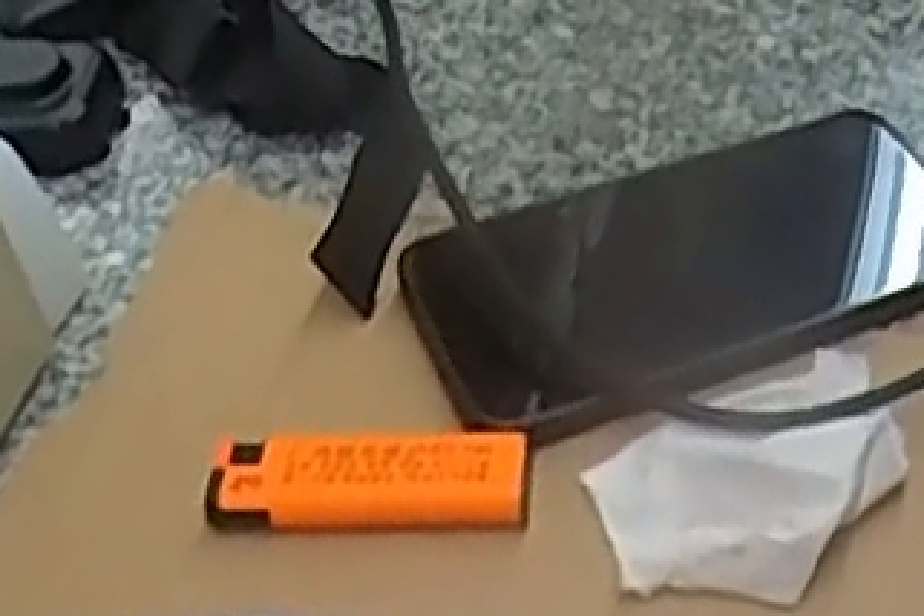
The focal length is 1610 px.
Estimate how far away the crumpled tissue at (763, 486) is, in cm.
41.0
